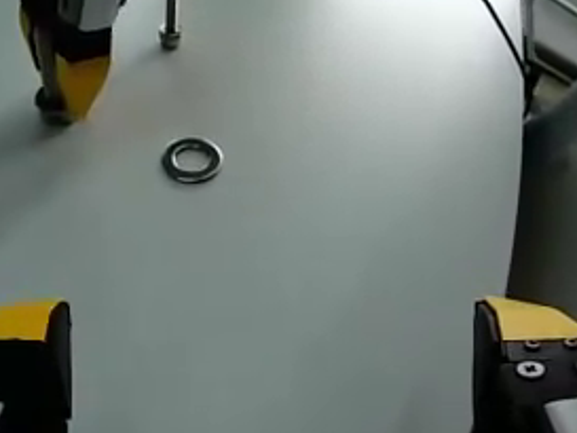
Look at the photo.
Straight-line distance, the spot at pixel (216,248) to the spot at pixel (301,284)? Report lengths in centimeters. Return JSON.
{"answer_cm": 4.7}
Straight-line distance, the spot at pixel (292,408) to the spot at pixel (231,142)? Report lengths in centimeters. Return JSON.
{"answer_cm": 16.8}
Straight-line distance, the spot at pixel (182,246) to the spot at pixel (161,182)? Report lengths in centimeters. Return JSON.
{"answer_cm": 4.6}
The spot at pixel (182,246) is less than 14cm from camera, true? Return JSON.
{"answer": false}
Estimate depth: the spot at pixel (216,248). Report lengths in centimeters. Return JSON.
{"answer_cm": 22.9}
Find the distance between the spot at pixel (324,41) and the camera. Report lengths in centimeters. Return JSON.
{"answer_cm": 38.4}
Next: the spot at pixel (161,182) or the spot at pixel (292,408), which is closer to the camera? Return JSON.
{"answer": "spot at pixel (292,408)"}
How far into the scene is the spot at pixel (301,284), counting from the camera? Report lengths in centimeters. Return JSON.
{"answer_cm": 22.4}
